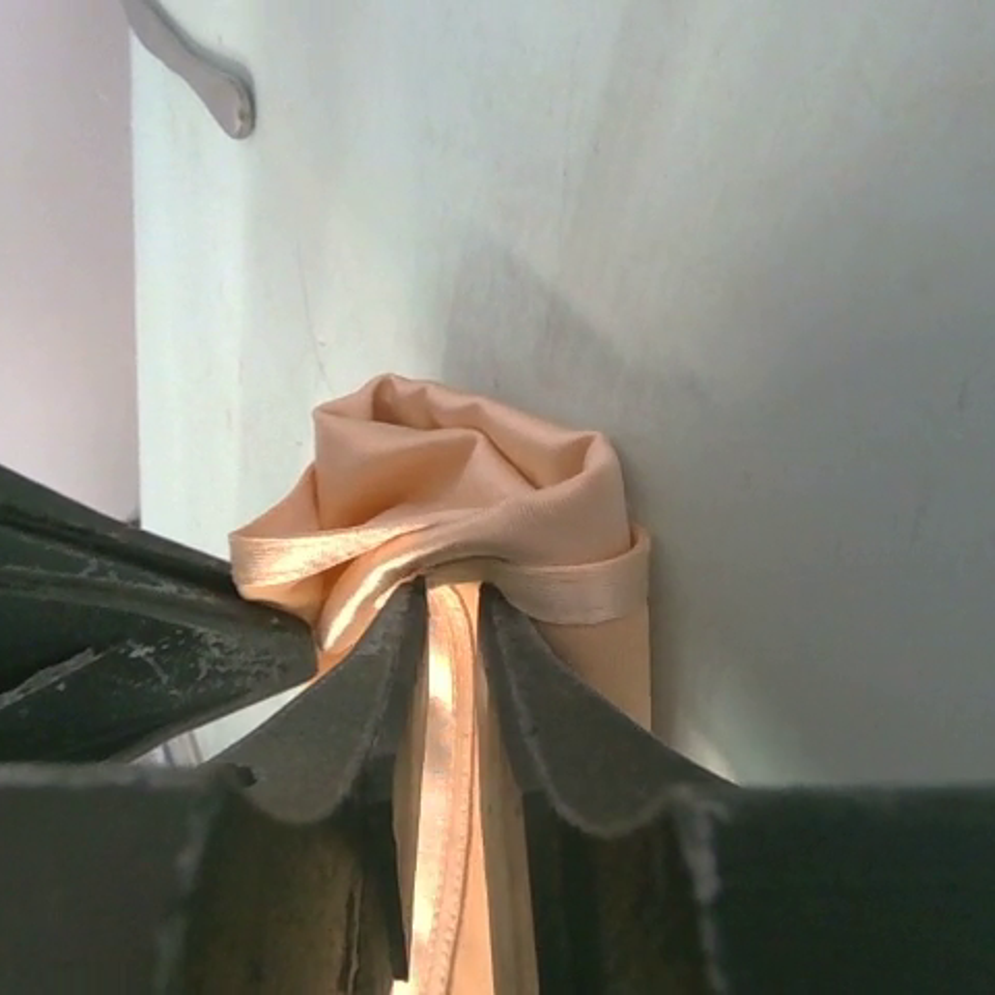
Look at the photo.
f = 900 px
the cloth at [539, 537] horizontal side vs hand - right
